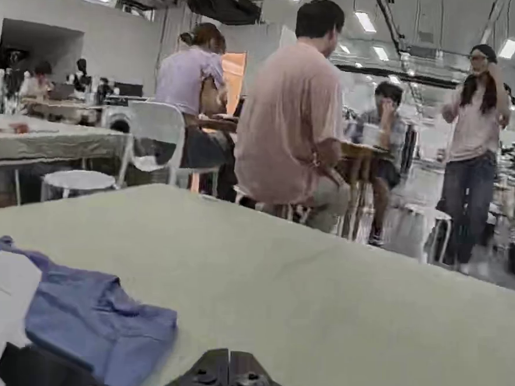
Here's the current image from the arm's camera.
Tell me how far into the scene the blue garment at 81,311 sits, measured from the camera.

around 16.3 inches

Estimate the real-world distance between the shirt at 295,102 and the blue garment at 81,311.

around 44.1 inches

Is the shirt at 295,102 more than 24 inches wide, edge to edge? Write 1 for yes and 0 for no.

0

